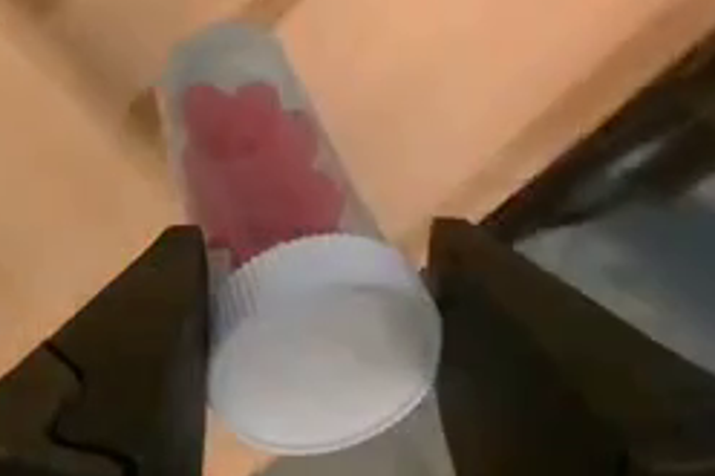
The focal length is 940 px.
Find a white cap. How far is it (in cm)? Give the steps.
Location: (324, 313)
Edges: (214, 344), (439, 344)
Size in the image = 439 − 214 = 225 px
True size ≈ 2.3 cm
Distance from the camera = focal length × true size ÷ size in the image = 940 × 2.3 ÷ 225 = 9.6 cm
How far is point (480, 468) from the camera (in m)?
0.088
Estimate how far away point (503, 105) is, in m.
0.371
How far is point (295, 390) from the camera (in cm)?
9.7
